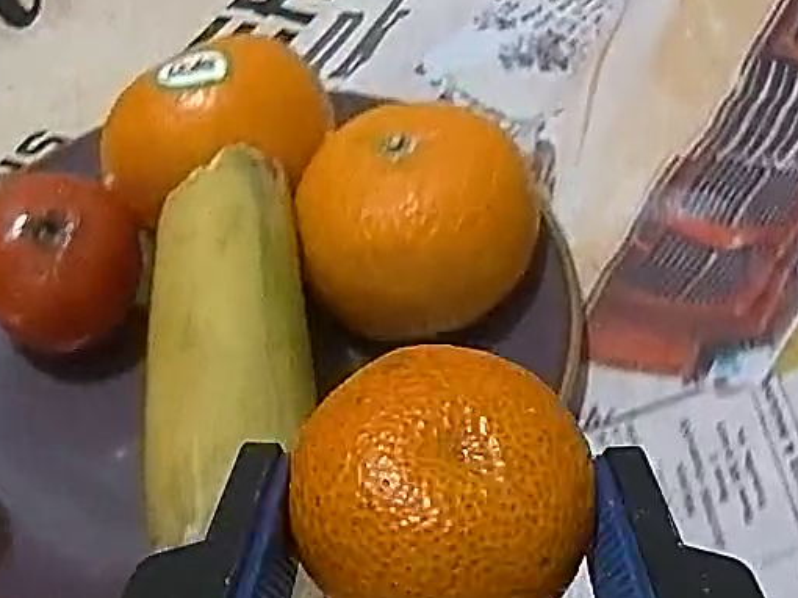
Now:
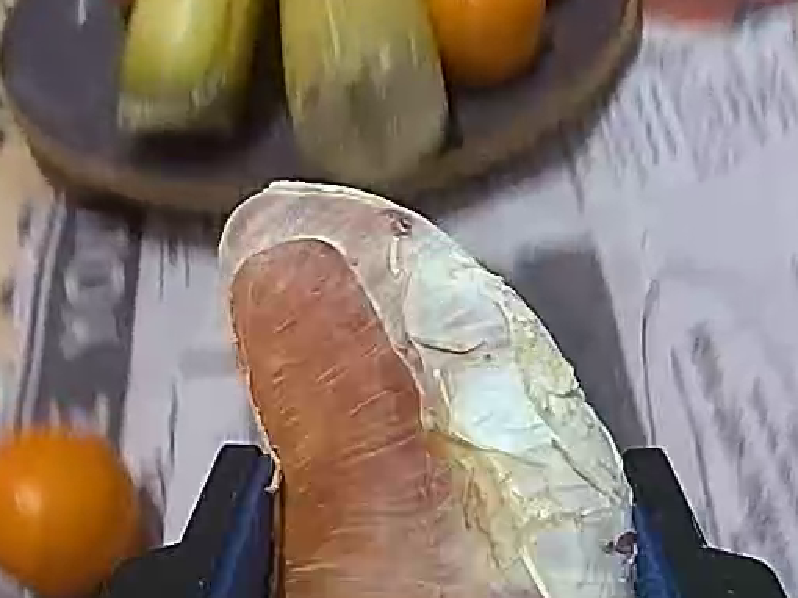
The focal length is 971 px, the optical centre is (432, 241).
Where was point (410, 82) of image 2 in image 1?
hidden
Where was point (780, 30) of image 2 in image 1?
[750, 378]
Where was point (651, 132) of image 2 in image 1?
hidden
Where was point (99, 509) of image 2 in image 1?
out of view
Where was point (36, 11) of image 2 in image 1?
out of view
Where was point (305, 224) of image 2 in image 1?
out of view
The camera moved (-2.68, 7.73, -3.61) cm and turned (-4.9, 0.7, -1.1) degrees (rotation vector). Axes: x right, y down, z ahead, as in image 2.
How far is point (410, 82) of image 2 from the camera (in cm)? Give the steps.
In image 1: hidden, so can't triangulate
Depth by eye ≈ 20.9 cm
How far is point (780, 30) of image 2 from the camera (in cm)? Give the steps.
In image 1: (750, 378)
Lens distortion: too large to triangulate
Depth by eye ≈ 26.7 cm
